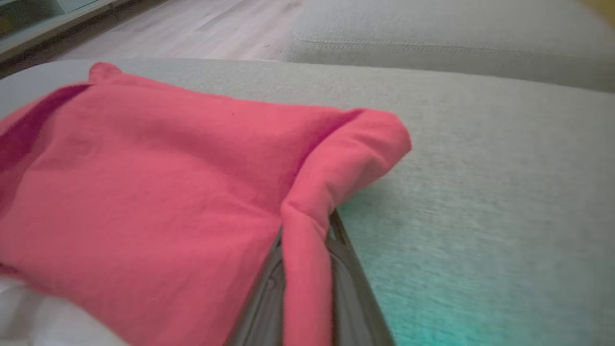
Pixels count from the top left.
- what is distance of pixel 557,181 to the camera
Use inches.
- 4.4 inches
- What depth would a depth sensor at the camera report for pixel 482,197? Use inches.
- 4.3 inches
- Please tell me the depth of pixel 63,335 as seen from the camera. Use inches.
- 3.4 inches
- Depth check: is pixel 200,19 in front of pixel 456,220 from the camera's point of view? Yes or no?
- No
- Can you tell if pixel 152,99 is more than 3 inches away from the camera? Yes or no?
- Yes
